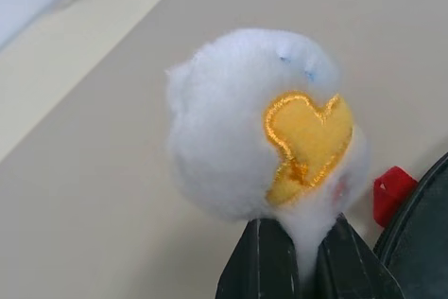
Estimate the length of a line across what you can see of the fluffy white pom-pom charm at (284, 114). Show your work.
Real span ≈ 4.5 cm
Endpoints: (211, 213), (328, 55)
Apparent span = sqrt((328 - 211)^2 + (213 - 55)^2) = 197 px
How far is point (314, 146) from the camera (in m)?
0.08
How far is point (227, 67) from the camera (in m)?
0.08
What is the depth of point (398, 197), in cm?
16.7
